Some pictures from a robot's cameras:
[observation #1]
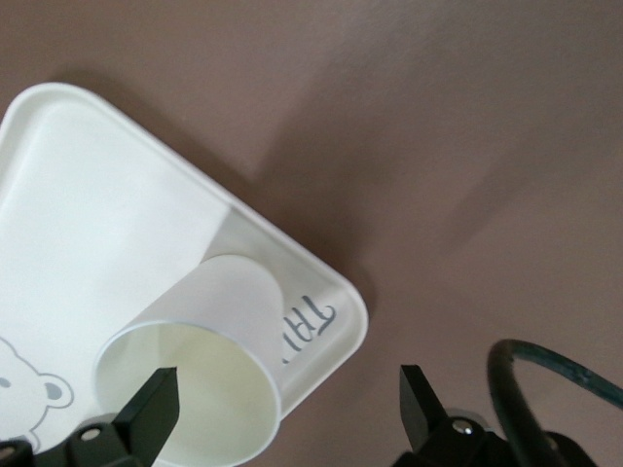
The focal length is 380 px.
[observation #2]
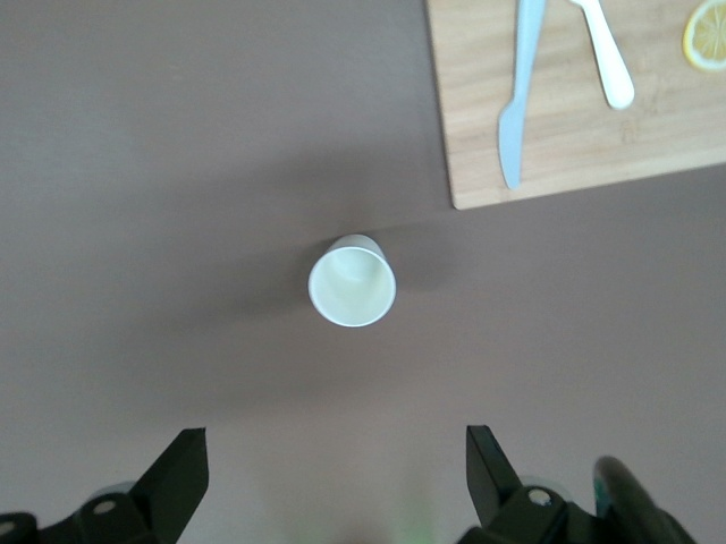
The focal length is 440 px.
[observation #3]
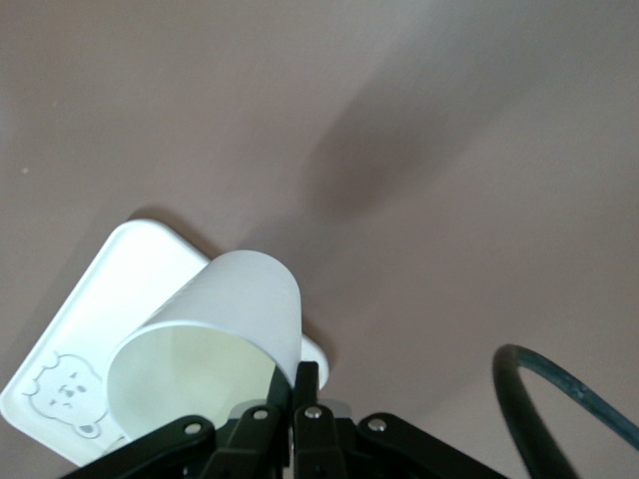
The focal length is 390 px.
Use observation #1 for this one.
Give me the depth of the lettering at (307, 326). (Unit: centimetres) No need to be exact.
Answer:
23 centimeters or so.
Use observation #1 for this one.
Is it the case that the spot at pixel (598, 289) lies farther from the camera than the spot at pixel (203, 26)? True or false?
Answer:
true
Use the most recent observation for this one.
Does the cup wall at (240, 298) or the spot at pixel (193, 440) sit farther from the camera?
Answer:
The cup wall at (240, 298).
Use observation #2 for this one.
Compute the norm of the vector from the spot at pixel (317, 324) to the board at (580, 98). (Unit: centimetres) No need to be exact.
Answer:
Roughly 35 centimeters.
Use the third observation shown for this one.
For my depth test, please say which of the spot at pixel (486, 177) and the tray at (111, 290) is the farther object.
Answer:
I'd go with the tray at (111, 290).
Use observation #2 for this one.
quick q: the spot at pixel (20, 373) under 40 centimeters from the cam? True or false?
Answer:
false
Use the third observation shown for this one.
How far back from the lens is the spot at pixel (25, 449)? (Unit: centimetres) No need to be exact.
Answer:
44 centimeters, roughly.
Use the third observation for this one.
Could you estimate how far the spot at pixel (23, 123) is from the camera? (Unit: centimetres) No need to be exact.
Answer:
That's 29 centimeters.
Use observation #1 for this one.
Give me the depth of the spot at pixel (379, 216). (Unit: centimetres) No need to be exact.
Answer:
21 centimeters, roughly.
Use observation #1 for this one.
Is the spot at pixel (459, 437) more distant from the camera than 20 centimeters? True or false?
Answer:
false
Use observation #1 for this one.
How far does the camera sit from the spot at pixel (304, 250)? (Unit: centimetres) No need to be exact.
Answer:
The spot at pixel (304, 250) sits about 21 centimeters away.
